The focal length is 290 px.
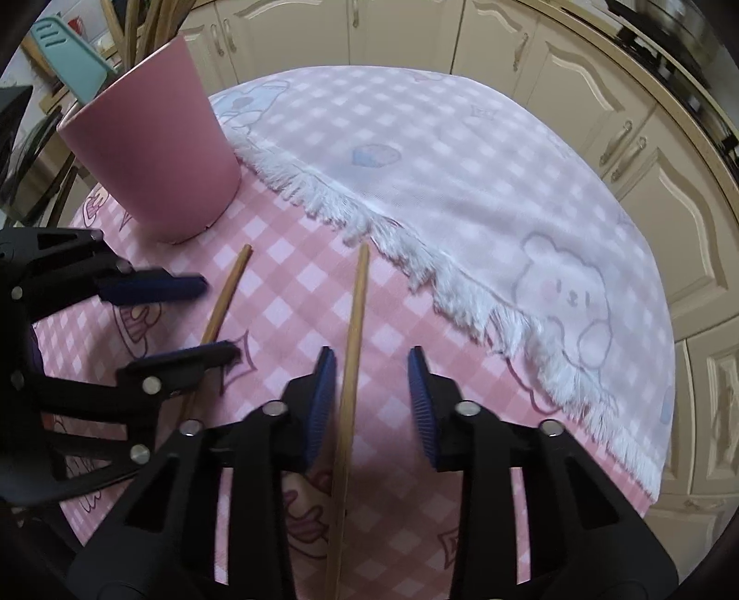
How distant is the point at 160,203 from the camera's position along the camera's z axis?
0.12m

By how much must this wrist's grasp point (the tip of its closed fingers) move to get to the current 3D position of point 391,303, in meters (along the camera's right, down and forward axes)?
(0.008, -0.028, 0.008)

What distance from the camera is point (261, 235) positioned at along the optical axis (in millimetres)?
151

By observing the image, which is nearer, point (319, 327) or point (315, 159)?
point (319, 327)

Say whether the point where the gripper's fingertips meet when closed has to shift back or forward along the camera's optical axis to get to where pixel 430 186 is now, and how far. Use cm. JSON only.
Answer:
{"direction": "forward", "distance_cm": 3.1}

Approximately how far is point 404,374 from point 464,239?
0.08 m

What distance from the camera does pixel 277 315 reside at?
134 millimetres

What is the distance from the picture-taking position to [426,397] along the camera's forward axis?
3.67 inches

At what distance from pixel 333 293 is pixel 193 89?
13.1cm

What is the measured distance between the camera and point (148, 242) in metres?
0.15

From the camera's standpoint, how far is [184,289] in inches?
4.90

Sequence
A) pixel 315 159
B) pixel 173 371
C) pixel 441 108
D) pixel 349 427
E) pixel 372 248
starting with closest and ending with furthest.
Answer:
pixel 173 371
pixel 349 427
pixel 372 248
pixel 315 159
pixel 441 108

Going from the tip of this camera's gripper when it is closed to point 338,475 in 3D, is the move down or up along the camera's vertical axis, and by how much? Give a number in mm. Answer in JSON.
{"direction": "down", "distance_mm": 49}

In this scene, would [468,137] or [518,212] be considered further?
[468,137]

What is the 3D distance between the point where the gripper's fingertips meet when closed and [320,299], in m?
0.04

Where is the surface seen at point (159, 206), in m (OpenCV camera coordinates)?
(-0.116, -0.043, 0.119)

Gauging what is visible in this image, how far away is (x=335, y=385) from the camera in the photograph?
0.12 metres

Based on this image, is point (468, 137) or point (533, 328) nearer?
point (533, 328)

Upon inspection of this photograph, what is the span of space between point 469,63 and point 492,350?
44.90 inches

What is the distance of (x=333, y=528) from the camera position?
0.314 feet

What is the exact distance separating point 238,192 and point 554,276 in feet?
0.65

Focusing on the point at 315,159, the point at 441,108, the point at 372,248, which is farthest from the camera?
the point at 441,108

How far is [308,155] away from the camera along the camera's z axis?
17.1 cm

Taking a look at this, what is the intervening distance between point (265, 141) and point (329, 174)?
0.209 ft

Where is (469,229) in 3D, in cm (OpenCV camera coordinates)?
(5.4, -3.0, 15.0)

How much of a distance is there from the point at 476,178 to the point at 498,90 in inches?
34.67

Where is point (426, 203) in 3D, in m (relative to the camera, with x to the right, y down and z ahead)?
(0.030, -0.046, 0.155)
